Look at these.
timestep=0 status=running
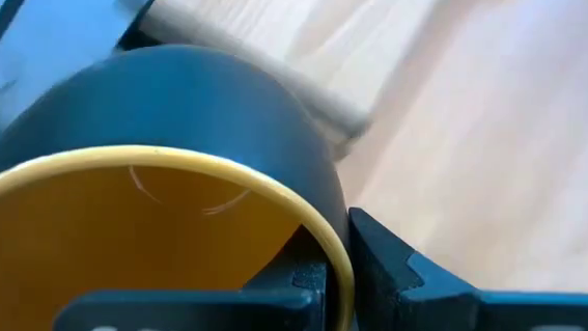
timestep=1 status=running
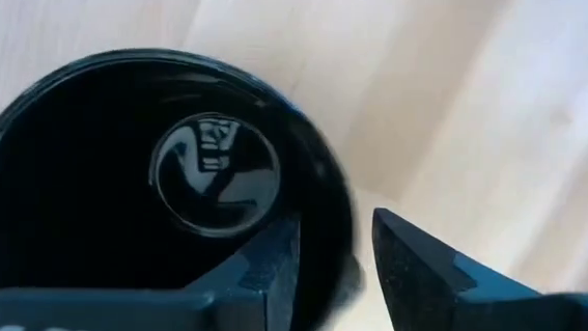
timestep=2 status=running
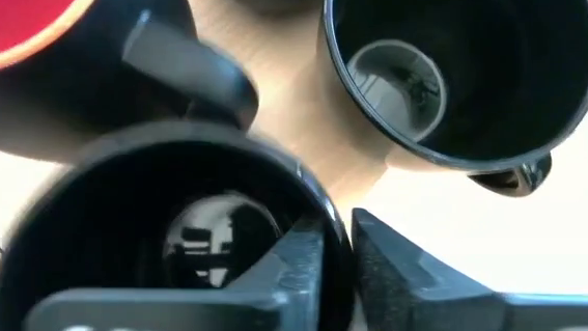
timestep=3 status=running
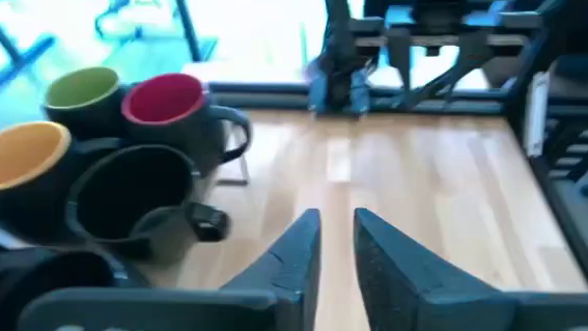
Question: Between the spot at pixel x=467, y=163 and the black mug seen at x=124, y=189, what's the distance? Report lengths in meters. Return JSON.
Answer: {"value_m": 0.568}

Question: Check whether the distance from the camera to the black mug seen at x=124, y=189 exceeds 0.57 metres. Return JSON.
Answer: {"value": false}

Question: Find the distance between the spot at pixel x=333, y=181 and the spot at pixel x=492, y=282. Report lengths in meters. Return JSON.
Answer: {"value_m": 0.287}

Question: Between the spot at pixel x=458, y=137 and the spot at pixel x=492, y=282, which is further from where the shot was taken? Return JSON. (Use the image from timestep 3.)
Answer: {"value": "spot at pixel x=458, y=137"}

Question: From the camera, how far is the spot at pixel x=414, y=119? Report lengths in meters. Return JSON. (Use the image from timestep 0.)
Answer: {"value_m": 0.400}

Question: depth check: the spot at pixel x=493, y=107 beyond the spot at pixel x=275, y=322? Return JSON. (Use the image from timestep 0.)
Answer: {"value": true}

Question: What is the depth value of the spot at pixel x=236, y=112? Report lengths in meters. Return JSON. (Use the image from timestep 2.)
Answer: {"value_m": 0.123}

